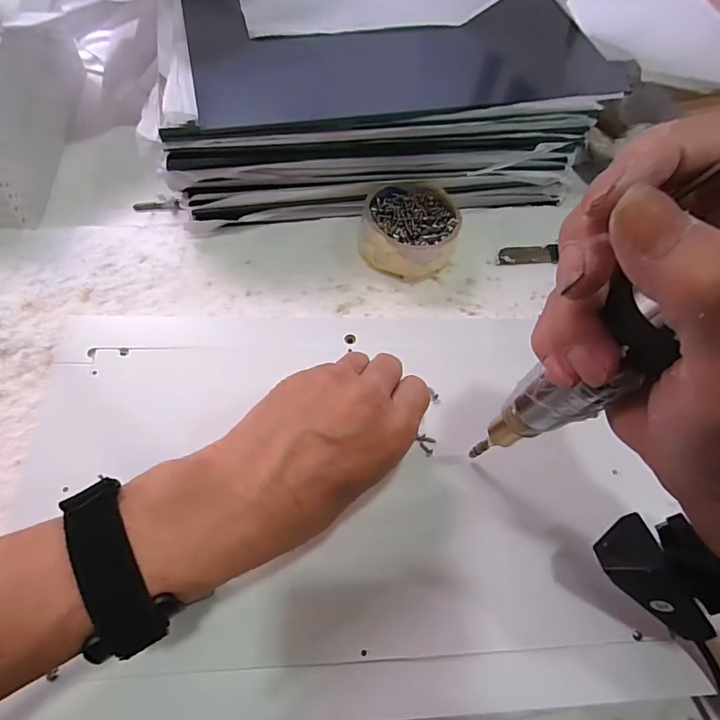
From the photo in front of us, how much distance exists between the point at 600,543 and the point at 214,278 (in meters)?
0.335

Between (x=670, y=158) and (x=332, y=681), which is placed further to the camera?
(x=332, y=681)

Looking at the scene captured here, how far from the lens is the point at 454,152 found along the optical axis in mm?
383

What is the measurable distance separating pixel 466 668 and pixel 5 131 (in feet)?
1.697

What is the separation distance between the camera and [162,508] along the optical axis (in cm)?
19.5

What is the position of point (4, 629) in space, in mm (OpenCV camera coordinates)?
(-126, 95, 161)

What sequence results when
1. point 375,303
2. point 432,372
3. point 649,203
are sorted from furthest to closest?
1. point 375,303
2. point 432,372
3. point 649,203

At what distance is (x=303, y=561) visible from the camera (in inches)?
10.56

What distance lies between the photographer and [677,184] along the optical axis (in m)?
0.133

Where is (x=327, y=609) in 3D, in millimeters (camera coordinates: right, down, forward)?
(-19, 143, 260)

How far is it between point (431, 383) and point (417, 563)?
0.125 metres

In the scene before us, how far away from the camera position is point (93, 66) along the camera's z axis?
0.528 m

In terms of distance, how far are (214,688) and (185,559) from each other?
116 mm

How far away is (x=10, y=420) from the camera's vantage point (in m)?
0.313

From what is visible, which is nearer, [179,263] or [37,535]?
[37,535]

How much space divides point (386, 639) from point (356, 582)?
34 mm

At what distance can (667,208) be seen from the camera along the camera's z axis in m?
0.120

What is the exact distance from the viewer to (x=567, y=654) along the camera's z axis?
0.883ft

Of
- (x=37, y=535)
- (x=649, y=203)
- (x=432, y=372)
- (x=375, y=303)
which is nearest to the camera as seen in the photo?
(x=649, y=203)

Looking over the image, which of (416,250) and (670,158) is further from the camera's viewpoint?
(416,250)

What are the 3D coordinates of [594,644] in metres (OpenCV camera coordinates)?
(0.140, 0.170, 0.271)

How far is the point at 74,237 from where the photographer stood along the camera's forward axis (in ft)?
1.314

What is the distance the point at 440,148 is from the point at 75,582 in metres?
0.379
